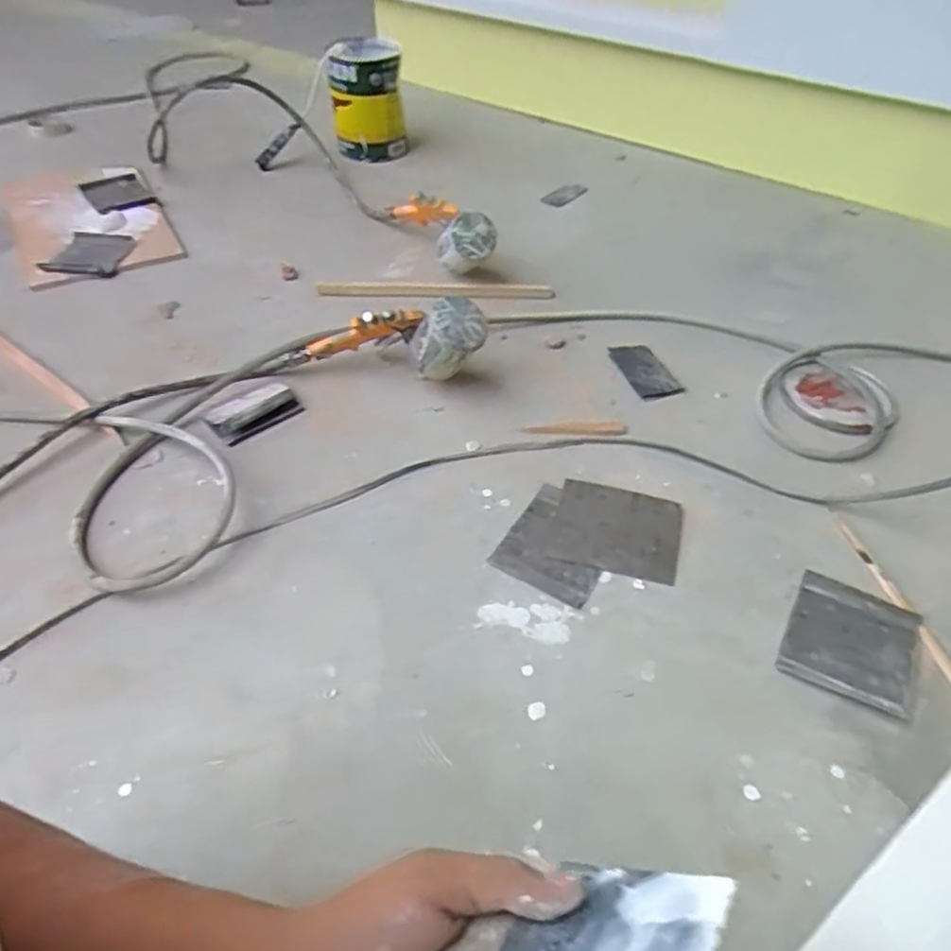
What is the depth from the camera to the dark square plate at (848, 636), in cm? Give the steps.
Opposite edges: (788, 618), (917, 670)
Physical span across the line of sight ≈ 13.9 cm
Span in pixels = √((917 - 788)² + (670 - 618)²) = 139 px
Focal length ≈ 640 px
Depth = focal length × physical span / span in pixels = 640 × 13.9 / 139 = 64.0 cm
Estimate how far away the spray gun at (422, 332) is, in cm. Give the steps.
Opposite edges: (288, 363), (488, 324)
Physical span across the line of sight ≈ 27.4 cm
Span in pixels = √((488 - 288)² + (363 - 324)²) = 204 px
Depth = focal length × physical span / span in pixels = 640 × 27.4 / 204 = 86.0 cm
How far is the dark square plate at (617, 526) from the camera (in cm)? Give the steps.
Opposite edges: (554, 515), (680, 546)
Physical span across the line of sight ≈ 14.7 cm
Span in pixels = √((680 - 554)² + (546 - 515)²) = 130 px
Depth = focal length × physical span / span in pixels = 640 × 14.7 / 130 = 72.4 cm
